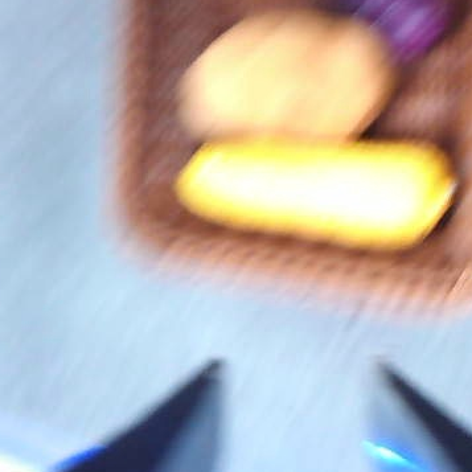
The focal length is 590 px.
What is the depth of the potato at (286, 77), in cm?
26.0
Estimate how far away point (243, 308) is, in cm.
34.7
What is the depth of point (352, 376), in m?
0.328
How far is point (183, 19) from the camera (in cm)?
30.3
